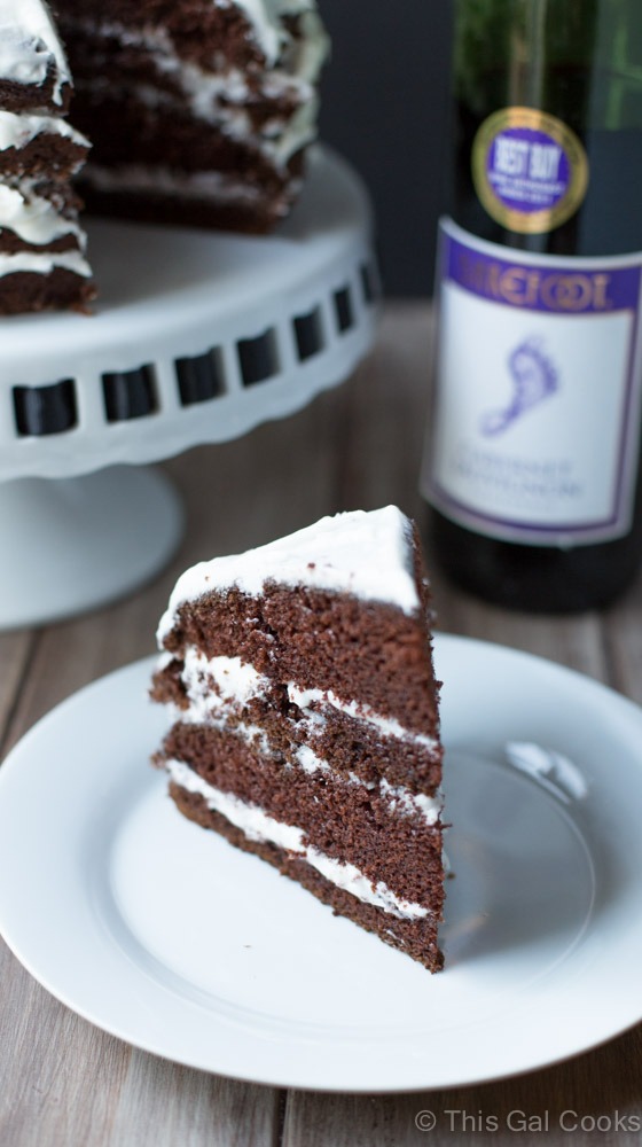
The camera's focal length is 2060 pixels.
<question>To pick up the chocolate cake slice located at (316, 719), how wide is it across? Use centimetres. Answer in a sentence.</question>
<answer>From the image, the width of the chocolate cake slice located at (316, 719) is estimated at 7.6 cm.</answer>
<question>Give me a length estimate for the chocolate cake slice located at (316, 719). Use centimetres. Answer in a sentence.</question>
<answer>Based on the photo, the length of the chocolate cake slice located at (316, 719) is estimated at 11.8 cm.</answer>
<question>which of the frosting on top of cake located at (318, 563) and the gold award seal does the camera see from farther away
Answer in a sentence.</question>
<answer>From the camera's viewpoint, the farther of the frosting on top of cake located at (318, 563) and the gold award seal is the gold award seal.</answer>
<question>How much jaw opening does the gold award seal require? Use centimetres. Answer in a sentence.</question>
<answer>The width of the gold award seal is 3.9 cm.</answer>
